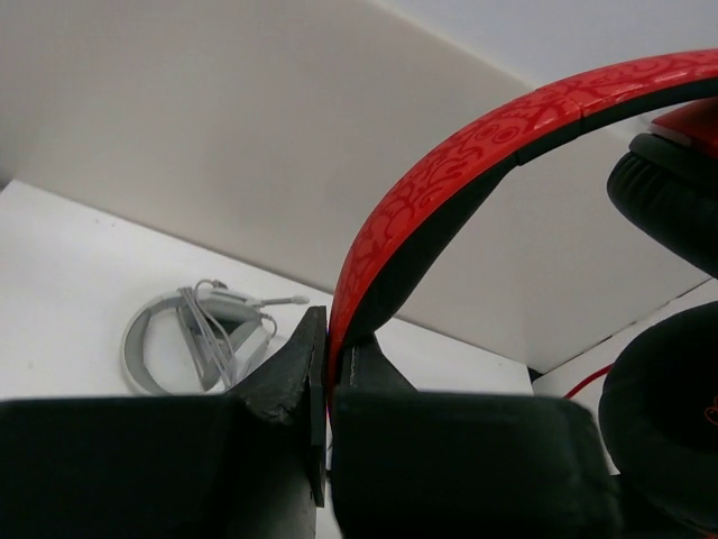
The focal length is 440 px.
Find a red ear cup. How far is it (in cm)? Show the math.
Position in the image: (659, 431)
Endpoints: (658, 323), (658, 506)
Apparent span = 506 - 323 = 183 px
Physical span ~ 6.5 cm
Distance from the camera = focal length * physical span / apparent span = 440 * 6.5 / 183 = 15.6 cm
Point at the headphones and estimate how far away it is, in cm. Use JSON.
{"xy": [659, 401], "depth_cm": 15.4}
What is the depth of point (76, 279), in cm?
64.6
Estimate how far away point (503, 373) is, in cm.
100.6
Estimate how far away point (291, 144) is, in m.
0.616
